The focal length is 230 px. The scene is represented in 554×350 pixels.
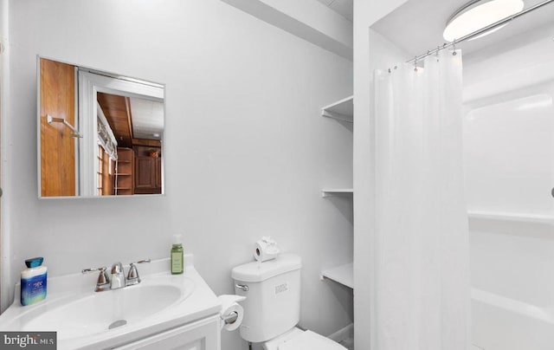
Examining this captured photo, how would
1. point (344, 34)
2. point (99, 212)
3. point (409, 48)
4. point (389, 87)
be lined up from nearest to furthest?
point (99, 212) < point (389, 87) < point (409, 48) < point (344, 34)

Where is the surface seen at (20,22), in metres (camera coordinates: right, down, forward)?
(-1.05, -0.62, 0.96)

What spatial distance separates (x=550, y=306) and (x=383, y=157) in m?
1.30

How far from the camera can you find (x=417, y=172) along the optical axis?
1.18 meters

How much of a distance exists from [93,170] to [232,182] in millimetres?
685

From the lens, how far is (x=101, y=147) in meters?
1.07

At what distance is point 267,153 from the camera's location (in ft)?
5.32

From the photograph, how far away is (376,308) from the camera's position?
132cm

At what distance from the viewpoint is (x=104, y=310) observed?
3.16 ft

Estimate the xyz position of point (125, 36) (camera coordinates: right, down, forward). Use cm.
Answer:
(-75, -68, 116)

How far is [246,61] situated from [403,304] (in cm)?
168

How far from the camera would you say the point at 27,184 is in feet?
3.10

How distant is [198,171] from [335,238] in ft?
4.22

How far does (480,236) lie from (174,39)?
2351mm

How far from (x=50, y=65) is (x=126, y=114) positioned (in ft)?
1.02

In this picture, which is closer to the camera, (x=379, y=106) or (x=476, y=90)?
(x=379, y=106)

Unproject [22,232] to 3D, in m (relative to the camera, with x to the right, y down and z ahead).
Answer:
(-1.01, 0.23, 0.93)

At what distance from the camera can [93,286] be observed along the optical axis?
1.04 m

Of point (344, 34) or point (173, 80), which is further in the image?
point (344, 34)

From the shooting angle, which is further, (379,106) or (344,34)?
(344,34)

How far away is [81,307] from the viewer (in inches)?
36.2

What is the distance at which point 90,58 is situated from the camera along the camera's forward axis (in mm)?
1081

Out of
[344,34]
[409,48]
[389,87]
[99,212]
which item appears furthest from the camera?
[344,34]
